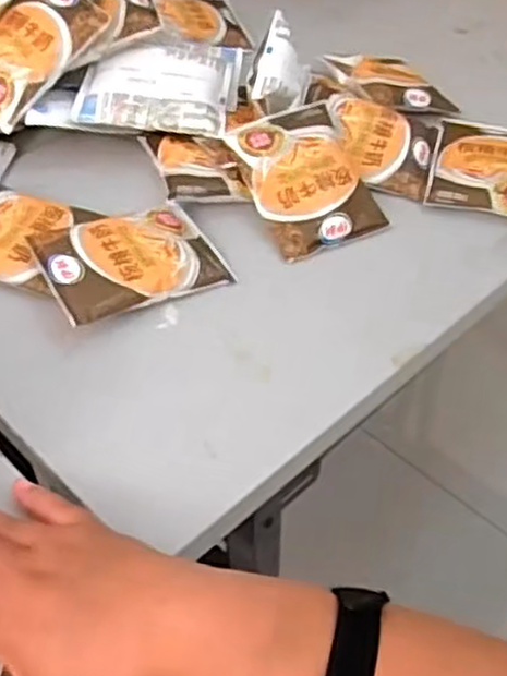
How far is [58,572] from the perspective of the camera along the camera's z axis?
38.6 centimetres

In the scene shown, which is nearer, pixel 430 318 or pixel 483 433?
pixel 430 318

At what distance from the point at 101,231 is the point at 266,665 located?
0.358m

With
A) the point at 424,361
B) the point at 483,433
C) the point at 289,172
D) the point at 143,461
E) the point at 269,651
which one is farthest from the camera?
the point at 483,433

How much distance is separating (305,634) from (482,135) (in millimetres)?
514

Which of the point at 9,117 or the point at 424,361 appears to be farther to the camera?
the point at 9,117

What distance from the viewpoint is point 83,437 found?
0.507m

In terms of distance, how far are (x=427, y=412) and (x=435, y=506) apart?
0.600 metres

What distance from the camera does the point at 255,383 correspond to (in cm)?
54.8

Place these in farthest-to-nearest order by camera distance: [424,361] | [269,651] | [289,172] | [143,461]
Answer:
1. [289,172]
2. [424,361]
3. [143,461]
4. [269,651]

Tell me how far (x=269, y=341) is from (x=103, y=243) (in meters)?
0.144

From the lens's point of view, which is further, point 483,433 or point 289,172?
point 483,433

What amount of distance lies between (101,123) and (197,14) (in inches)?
10.02

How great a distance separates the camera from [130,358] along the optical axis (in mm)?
554

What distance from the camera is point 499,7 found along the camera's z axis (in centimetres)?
96.6

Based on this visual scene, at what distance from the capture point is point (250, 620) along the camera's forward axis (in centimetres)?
34.8

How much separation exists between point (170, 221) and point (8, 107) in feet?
0.578

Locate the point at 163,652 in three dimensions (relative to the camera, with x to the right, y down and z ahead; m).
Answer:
(-0.040, 0.140, 0.353)

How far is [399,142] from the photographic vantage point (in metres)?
0.699

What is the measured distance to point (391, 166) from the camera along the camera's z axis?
2.267 ft

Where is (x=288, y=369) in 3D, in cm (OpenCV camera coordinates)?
(2.5, 2.2, 55.7)

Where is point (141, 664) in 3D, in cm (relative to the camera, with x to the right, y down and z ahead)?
(-5.1, 14.7, 35.8)

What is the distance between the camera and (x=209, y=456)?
499 mm
